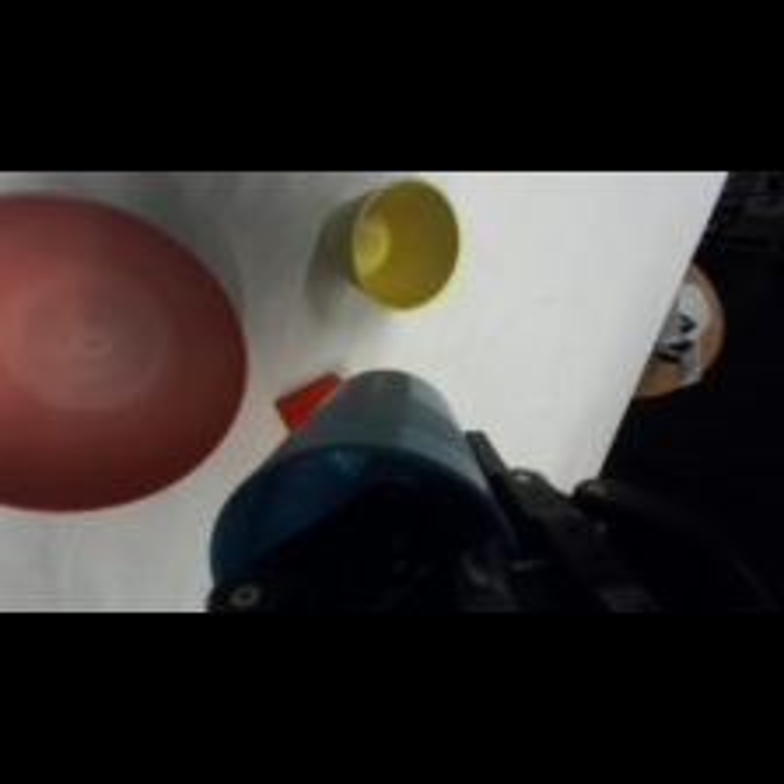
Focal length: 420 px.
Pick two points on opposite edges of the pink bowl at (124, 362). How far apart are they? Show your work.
Real span ≈ 16.4 cm
Opposite edges: (124, 215), (124, 502)
Span in the image = 502 - 215 = 287 px
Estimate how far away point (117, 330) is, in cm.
27.3
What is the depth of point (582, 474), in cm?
59.3
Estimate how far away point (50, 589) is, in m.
0.311
